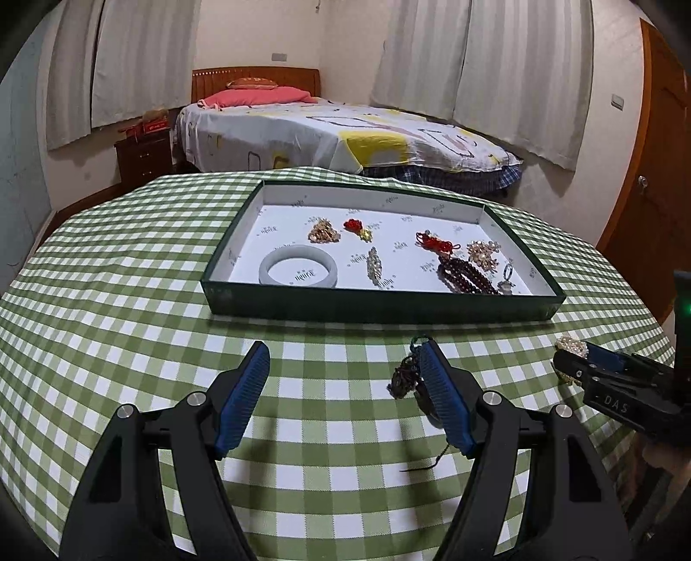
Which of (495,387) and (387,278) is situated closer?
(495,387)

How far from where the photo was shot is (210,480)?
43 mm

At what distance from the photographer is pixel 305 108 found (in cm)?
120.0

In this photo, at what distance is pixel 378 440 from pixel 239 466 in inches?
3.14

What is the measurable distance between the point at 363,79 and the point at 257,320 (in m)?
2.591

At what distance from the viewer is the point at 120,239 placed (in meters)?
0.255

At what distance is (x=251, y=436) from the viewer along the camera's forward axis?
0.408 ft

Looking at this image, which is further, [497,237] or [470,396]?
[497,237]

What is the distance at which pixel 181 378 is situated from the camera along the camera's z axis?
0.468 feet

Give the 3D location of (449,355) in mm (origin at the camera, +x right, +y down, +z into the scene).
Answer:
(78, 58, 184)

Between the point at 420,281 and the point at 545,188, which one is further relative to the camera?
the point at 545,188

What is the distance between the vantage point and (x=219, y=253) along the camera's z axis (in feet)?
0.663

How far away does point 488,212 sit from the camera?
0.348 m

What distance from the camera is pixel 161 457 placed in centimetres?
9.9

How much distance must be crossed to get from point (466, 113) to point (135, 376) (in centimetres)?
199.6

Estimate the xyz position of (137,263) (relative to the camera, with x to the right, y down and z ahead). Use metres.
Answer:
(-0.225, -0.016, 0.224)

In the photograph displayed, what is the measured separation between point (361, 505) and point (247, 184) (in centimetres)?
43.4

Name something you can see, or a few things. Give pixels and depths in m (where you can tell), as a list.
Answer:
- jade bangle [298, 271]
- dark corded pendant [408, 380]: 0.158 m
